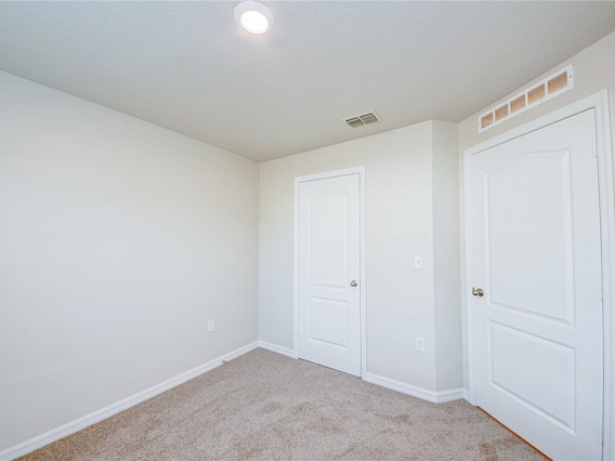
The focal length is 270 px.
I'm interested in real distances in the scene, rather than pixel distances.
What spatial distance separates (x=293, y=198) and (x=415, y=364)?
2.13m

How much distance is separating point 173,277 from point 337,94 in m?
2.19

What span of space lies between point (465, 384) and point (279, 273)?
217 cm

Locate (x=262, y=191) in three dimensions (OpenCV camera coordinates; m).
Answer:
(-0.59, -0.53, 3.57)

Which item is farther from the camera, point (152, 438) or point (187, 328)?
point (187, 328)

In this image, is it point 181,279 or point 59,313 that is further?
point 181,279

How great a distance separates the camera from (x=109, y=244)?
2.16 m

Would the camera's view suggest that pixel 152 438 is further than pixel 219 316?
No

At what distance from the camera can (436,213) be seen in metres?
2.36

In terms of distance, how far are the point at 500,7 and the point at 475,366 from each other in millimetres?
2433

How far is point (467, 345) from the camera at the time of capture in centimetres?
231

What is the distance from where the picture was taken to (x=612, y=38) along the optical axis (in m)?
1.39

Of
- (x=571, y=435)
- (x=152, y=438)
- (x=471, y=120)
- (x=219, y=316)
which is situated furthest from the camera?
(x=219, y=316)

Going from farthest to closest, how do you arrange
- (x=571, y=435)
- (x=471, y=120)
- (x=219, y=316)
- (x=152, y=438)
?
1. (x=219, y=316)
2. (x=471, y=120)
3. (x=152, y=438)
4. (x=571, y=435)

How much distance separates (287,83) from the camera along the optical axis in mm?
1823

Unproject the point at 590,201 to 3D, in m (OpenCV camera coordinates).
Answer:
(1.57, -0.16, 1.48)

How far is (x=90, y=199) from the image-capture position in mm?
2059

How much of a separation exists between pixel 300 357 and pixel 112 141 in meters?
2.85

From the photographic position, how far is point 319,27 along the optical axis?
1348mm

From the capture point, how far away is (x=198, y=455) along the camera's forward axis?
1.73 meters

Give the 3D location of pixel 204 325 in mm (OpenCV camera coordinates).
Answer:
(-1097, 1007, 2855)

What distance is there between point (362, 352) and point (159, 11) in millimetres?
2960

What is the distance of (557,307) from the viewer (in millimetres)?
1654
